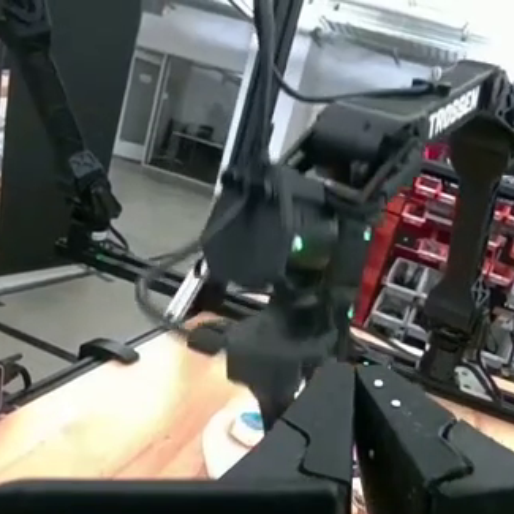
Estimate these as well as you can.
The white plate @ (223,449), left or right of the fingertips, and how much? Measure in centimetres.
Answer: About 7.8 centimetres left.
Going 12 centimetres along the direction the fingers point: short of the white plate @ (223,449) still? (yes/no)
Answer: Yes
